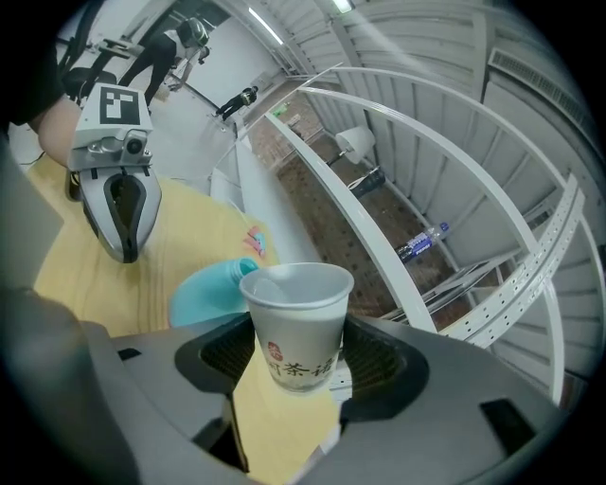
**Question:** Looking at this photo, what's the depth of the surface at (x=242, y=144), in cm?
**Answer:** 122.6cm

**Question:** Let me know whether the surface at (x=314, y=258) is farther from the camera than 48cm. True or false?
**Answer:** true

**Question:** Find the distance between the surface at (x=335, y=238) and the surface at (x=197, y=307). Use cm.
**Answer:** 110.3cm

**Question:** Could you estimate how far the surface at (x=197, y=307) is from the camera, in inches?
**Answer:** 4.3in

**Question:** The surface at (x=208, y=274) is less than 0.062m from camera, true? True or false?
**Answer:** false

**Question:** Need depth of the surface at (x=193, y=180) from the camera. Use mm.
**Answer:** 1255mm

